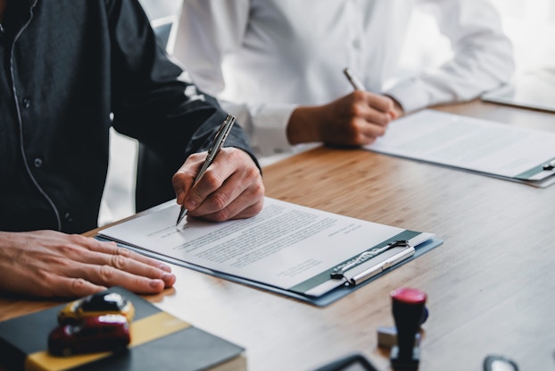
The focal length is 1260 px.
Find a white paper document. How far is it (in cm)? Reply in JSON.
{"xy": [269, 243], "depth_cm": 133.1}
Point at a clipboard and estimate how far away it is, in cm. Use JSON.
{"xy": [298, 292], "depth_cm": 121.8}
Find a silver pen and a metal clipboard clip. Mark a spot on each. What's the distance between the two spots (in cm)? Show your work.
Silver pen: pixel (211, 155), depth ≈ 142.4 cm
Metal clipboard clip: pixel (372, 262), depth ≈ 126.6 cm
Offset across the image ≈ 20.3 cm
Depth offset = 142.4 - 126.6 = 15.8 cm
Distance = √(offset across the image² + depth offset²) = √(20.3² + 15.8²) = 25.7 cm
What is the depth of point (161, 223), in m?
1.410
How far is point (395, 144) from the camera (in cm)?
167.8
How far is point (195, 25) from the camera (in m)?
1.859
